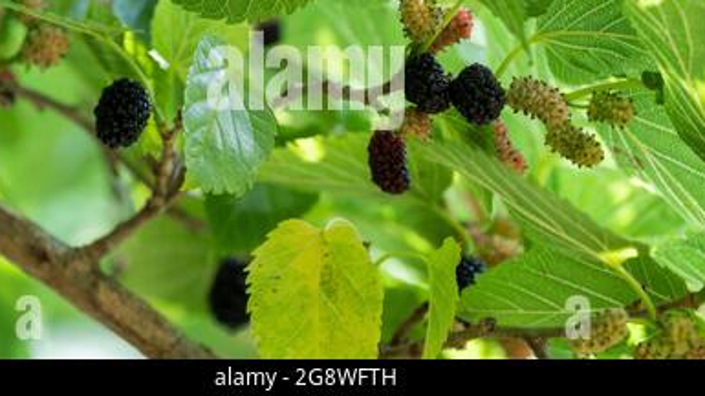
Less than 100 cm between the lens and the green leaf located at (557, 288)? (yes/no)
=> Yes
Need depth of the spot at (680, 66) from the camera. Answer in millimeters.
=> Roughly 648 mm.
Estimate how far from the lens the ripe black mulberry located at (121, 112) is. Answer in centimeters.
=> 71.4 cm from the camera.
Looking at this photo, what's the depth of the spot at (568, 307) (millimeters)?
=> Roughly 693 mm from the viewpoint.
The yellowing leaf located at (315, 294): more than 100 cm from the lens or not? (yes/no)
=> No
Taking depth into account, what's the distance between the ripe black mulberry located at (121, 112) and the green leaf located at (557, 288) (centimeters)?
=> Close to 14.4 cm.
